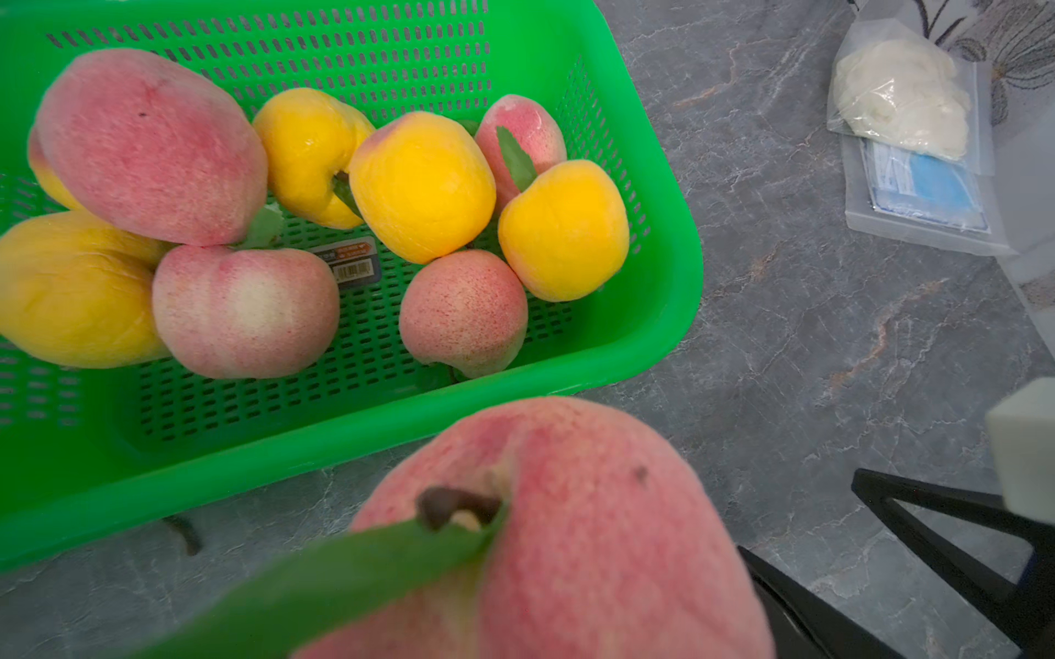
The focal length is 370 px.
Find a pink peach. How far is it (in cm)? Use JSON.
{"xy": [247, 310], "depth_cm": 17.4}
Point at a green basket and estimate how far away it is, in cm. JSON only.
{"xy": [122, 445], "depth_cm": 20.6}
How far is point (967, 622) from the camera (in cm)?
24.4
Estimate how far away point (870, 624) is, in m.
0.235
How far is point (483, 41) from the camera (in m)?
0.273
